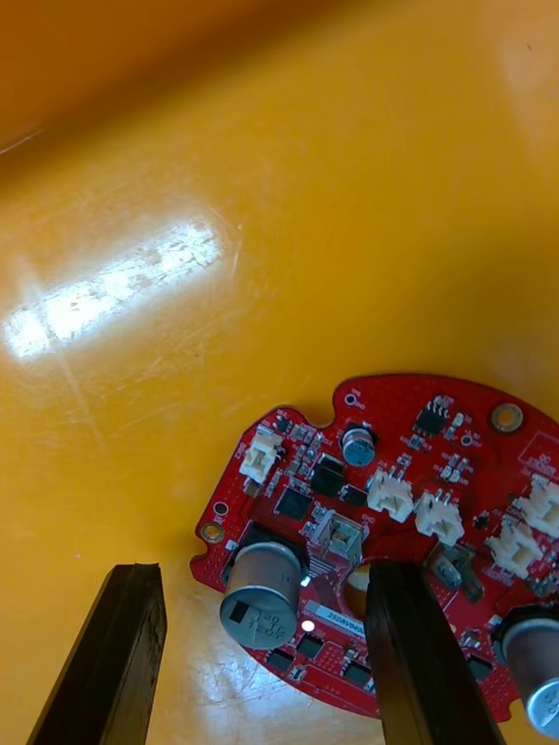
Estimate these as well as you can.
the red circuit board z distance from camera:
10.5 centimeters.
